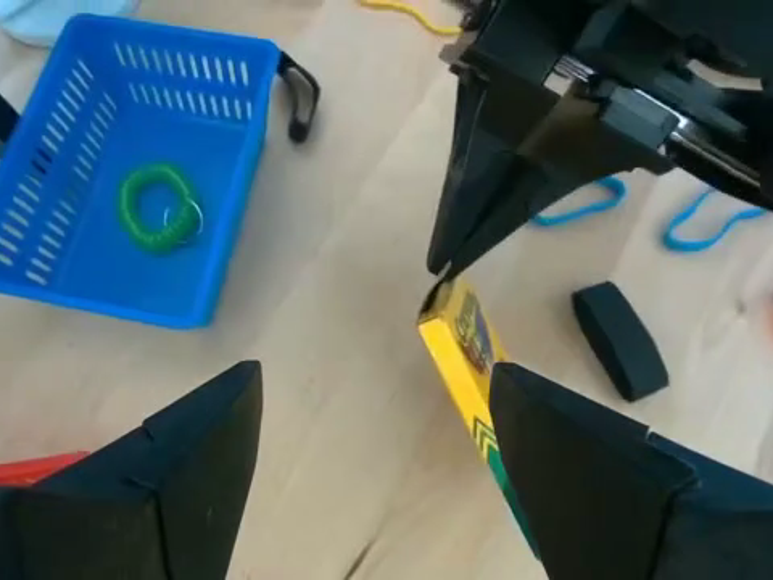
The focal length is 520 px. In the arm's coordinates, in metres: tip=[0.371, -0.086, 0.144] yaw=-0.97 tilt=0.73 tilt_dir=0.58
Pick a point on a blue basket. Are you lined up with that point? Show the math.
Blue basket: at (152, 91)
Spot straight below the gripper: (342, 453)
Offset right in the picture: about -0.110 m
Offset up in the picture: about 0.198 m
Picture right, in the arm's axes = (cos(yaw), sin(yaw)) = (cos(-0.97), sin(-0.97)) = (0.565, -0.825)
Picture up, in the arm's axes = (-sin(yaw), cos(yaw)) = (0.825, 0.565)
Move = offset right * picture right + offset up * picture up = -0.110 * (0.565, -0.825) + 0.198 * (0.825, 0.565) = (0.101, 0.203) m
Goal = tip + move = (0.371, -0.086) + (0.101, 0.203) = (0.472, 0.117) m
Distance to move = sqrt(0.101^2 + 0.203^2) = 0.227 m
Lined up (within 0.02 m)? 0.227 >= 0.02, so no
